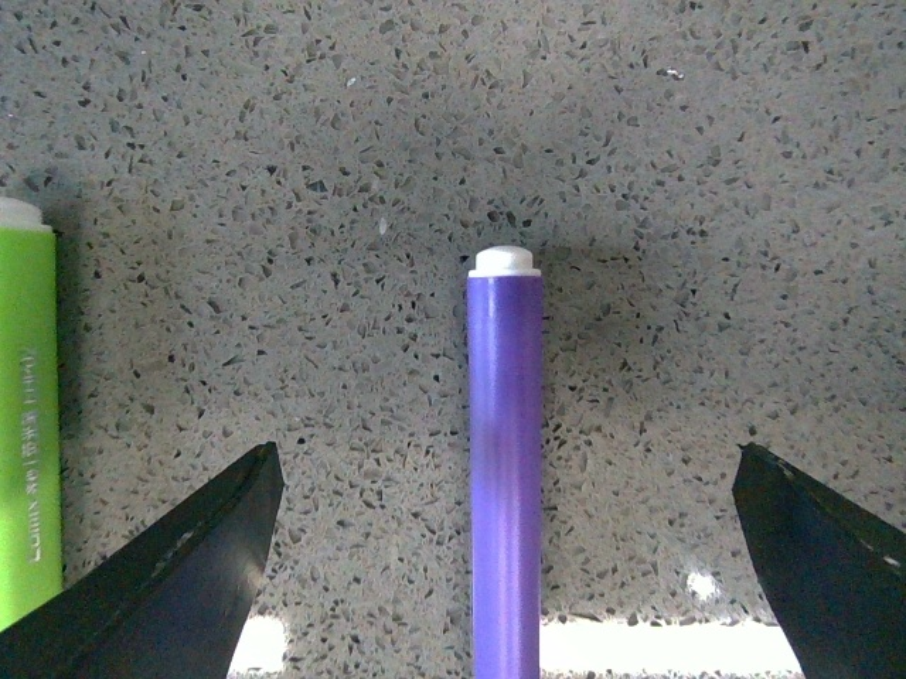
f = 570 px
what's the forward distance to the green marker from the fingertips along the gripper's axis
Answer in millimeters. Number only.
16
Check whether the green marker lies right of the TCP. Return a boolean.
False
Gripper-to-purple pen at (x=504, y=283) alignment offset, please. Answer in millimeters.
1 to the right / 24 up
How far does the TCP still need to travel forward to reach the level of the purple pen, in millimeters? Number only.
27
